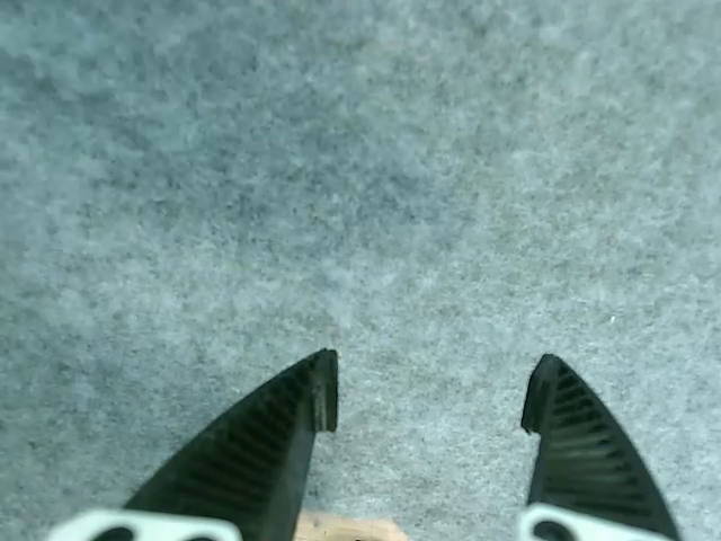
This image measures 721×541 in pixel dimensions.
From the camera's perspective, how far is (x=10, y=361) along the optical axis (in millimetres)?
159

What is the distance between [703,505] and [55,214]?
23.3 cm

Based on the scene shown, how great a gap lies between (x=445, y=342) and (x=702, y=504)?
11.3cm

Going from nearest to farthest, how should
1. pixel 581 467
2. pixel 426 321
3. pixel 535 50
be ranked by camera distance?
pixel 581 467, pixel 535 50, pixel 426 321

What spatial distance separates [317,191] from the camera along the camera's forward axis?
0.474ft

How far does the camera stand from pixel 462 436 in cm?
17.0

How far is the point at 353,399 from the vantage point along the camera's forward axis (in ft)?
0.539

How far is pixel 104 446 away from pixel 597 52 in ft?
0.626

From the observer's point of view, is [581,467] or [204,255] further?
[204,255]

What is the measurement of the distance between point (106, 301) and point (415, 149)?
0.103 meters

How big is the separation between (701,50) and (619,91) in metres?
0.023

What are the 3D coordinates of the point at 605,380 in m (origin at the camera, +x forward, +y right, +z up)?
(0.165, 0.075, -0.035)

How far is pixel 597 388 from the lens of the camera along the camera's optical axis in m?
0.166

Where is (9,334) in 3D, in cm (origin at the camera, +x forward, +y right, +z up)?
(15.7, -11.2, -1.9)

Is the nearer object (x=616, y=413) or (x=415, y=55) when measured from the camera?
(x=415, y=55)

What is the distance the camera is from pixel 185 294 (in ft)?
0.505

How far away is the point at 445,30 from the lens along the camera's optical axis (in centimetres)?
13.1

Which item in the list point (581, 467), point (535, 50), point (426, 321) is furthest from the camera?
point (426, 321)

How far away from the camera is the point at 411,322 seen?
157 mm

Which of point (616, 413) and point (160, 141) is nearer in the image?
point (160, 141)

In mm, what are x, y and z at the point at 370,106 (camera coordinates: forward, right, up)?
(137, -1, 45)

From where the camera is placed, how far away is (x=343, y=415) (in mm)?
166
